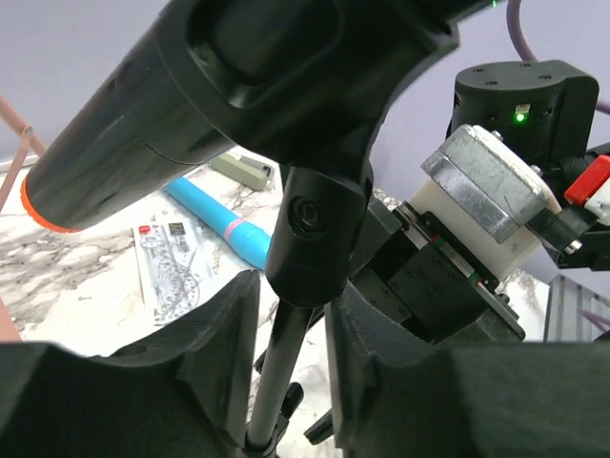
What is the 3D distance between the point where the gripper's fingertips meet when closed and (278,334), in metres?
0.029

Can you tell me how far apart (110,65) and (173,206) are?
0.835ft

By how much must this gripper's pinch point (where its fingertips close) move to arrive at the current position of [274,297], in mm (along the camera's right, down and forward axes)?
(-34, 58, 307)

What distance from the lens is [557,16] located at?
1.679 feet

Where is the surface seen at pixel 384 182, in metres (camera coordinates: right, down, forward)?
(0.157, -0.104, 0.767)

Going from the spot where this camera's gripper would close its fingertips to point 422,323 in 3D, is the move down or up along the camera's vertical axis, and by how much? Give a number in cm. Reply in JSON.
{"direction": "down", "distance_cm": 3.0}

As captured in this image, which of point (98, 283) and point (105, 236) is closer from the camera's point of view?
point (98, 283)

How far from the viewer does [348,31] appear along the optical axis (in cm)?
6.7

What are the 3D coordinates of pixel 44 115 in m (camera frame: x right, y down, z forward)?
(-0.381, -0.170, 0.533)

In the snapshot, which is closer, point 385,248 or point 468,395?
point 468,395

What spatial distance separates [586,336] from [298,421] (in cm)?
47.3

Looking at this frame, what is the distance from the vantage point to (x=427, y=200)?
0.195 meters

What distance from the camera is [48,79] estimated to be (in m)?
0.511

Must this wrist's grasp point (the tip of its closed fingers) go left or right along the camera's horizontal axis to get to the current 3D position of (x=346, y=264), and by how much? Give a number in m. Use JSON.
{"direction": "right", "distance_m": 0.017}

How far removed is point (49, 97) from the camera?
0.524 m

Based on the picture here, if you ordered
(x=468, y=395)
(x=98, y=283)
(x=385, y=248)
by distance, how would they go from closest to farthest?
(x=468, y=395) → (x=385, y=248) → (x=98, y=283)

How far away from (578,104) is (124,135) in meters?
0.222

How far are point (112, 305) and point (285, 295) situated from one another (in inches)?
13.62

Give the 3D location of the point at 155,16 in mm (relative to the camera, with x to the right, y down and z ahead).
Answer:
(-243, -346, 590)

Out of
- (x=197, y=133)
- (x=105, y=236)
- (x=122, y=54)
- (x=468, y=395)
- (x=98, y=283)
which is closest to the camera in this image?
(x=468, y=395)

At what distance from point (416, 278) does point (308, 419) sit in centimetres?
22.5

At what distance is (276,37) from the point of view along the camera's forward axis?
0.229 ft

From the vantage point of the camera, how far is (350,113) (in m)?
0.077

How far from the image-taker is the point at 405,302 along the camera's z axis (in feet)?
0.674

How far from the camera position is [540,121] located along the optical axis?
197 mm

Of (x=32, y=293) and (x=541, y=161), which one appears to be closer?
(x=541, y=161)
